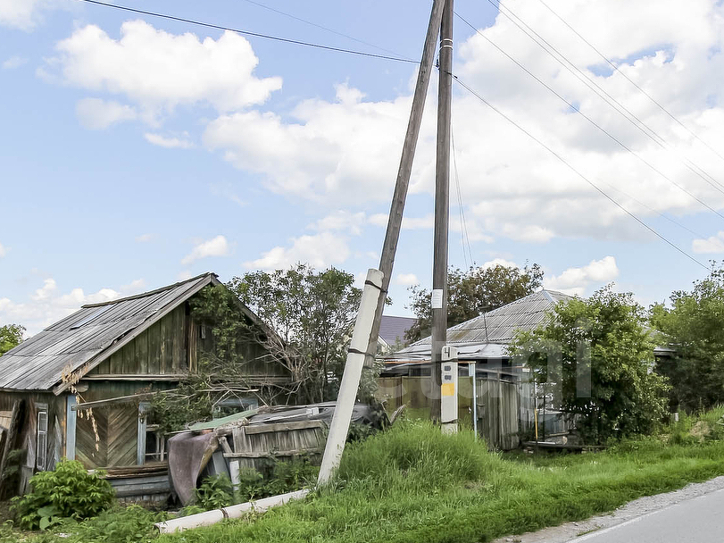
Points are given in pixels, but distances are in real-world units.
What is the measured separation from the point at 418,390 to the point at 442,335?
403cm

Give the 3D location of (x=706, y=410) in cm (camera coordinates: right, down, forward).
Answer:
(1060, 424, 2094)

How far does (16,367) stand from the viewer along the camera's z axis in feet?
64.6

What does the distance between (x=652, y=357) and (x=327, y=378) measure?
734 centimetres

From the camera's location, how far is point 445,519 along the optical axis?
8190 mm

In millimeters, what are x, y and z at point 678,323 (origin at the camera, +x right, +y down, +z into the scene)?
(10029, 1617, 21946)

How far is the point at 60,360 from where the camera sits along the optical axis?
16322 mm

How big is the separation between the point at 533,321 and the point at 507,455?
28.1 feet

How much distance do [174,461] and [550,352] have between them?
778cm

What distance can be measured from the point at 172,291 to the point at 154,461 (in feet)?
12.4

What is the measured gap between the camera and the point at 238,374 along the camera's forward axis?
16116 millimetres

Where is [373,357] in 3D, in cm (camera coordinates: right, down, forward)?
(25, 162, 1358)

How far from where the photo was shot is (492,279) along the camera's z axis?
39206 mm

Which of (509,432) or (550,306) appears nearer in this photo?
(509,432)

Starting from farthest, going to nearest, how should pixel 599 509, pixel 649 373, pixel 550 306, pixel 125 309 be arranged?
pixel 550 306 > pixel 125 309 > pixel 649 373 > pixel 599 509

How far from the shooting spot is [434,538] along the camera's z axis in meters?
7.41

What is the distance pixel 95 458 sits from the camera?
14.7 metres

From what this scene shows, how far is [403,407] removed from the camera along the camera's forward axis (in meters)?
14.3

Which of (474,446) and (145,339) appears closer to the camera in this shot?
(474,446)

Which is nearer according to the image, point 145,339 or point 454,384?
point 454,384

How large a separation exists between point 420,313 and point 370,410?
26.8 metres

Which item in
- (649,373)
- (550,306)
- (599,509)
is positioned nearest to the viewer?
(599,509)

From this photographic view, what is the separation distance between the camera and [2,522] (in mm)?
14416
